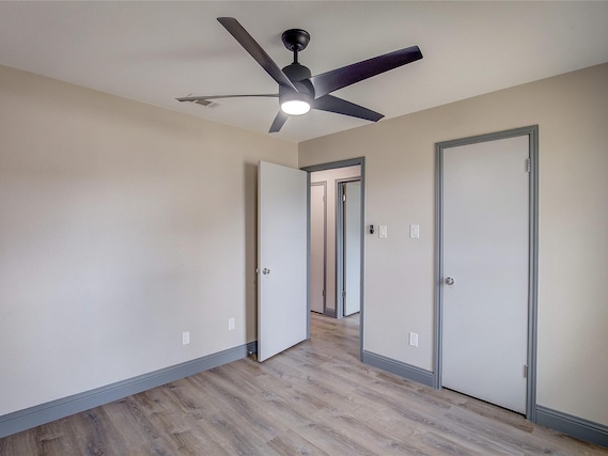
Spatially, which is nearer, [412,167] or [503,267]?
[503,267]

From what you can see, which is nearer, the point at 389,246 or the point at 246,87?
the point at 246,87

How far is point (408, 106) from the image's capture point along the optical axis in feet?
9.03

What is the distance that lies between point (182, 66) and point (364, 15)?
1.19 meters

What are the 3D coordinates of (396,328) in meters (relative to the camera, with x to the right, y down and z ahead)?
(0.88, 0.96, 3.04)

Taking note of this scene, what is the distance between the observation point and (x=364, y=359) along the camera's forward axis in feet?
10.7

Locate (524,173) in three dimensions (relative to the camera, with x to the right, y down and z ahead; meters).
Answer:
(1.60, -0.40, 2.36)

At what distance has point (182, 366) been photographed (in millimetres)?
2876

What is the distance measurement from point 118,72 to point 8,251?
140cm

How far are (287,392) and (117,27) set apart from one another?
279 centimetres

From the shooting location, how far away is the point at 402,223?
9.81ft

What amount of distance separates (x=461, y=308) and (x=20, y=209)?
335cm

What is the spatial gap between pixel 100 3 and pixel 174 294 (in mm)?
2152

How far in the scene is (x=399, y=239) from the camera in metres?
3.01

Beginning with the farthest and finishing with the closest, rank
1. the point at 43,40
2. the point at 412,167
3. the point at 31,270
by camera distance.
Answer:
the point at 412,167 → the point at 31,270 → the point at 43,40

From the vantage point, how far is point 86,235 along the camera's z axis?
2.33 meters

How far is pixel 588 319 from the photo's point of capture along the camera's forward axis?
6.96 feet

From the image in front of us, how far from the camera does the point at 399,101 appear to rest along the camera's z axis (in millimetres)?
2656

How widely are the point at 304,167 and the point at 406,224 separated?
1.51 metres

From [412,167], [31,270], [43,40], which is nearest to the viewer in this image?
[43,40]

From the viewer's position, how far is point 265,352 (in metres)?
3.26

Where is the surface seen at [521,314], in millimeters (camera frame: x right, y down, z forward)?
(1600, 637, 2377)
